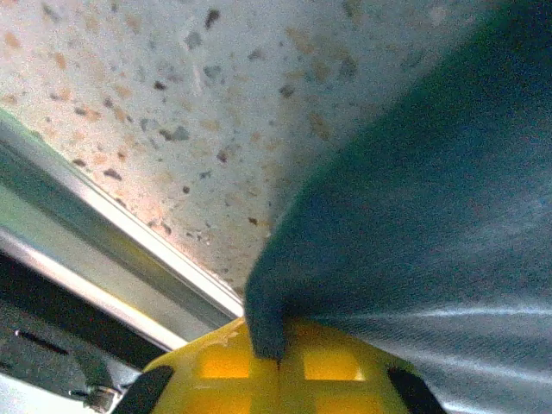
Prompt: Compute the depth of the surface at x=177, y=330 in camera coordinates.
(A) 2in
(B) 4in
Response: B

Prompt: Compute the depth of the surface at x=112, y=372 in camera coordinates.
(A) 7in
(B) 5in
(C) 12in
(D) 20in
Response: B

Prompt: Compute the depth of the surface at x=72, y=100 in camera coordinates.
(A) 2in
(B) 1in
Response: A

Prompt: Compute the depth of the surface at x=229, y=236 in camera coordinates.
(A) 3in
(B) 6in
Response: A

